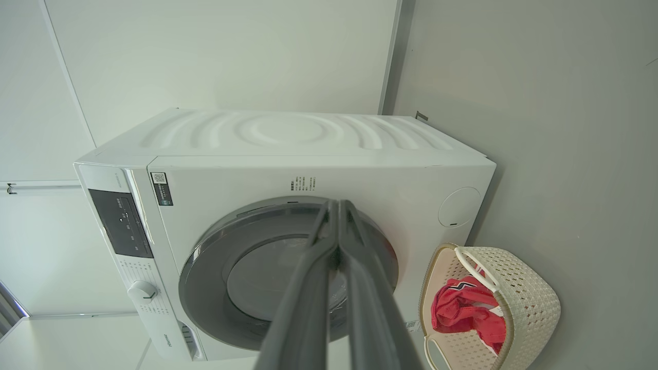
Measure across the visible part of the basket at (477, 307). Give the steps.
Physical size ≈ 27.1 cm
Endpoints: (420, 307), (560, 307)
Apparent size = 560 − 420 = 140 px
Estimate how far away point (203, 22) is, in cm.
79.1
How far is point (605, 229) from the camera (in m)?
0.364
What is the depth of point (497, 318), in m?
0.446
